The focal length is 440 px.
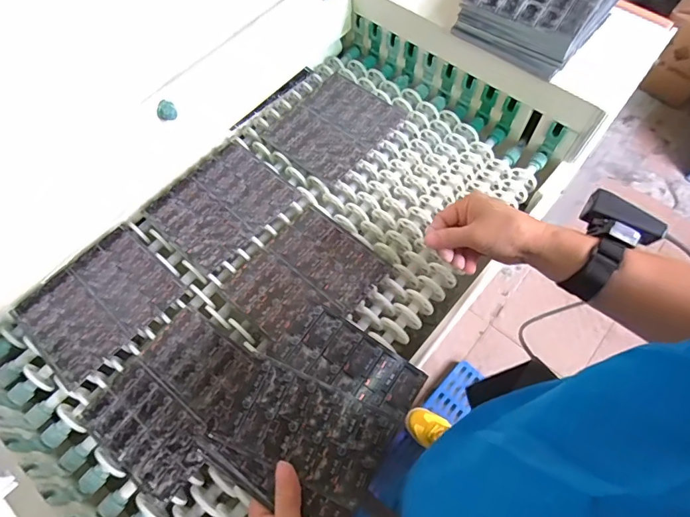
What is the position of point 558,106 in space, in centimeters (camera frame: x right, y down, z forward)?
(27.9, -19.9, 57.9)

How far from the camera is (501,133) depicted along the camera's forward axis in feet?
2.183

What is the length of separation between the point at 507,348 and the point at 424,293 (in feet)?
3.412

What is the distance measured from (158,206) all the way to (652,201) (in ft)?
6.054

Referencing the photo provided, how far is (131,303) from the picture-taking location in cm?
54.2

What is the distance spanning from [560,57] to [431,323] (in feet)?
1.351

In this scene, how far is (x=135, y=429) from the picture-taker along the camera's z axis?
478mm

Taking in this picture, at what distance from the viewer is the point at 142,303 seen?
1.778 ft

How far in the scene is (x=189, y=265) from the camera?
572 mm

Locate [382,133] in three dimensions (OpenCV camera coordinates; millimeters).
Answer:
(55, -184, 654)

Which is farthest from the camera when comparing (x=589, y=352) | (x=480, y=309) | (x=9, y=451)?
(x=480, y=309)

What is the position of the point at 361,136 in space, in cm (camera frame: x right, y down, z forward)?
(2.5, -17.8, 64.7)

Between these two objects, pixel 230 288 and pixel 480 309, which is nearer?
pixel 230 288

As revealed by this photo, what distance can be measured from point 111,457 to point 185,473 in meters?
0.084

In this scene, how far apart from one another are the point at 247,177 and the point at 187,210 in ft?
0.307

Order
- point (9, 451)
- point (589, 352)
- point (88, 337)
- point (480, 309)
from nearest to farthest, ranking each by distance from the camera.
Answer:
point (9, 451), point (88, 337), point (589, 352), point (480, 309)

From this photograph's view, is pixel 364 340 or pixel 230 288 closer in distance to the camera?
pixel 364 340

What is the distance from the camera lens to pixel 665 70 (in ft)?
5.775

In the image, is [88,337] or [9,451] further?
[88,337]

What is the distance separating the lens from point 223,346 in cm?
51.3

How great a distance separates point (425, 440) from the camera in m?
1.278

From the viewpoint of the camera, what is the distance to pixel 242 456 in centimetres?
39.5

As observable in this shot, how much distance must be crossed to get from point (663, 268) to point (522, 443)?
0.856 ft
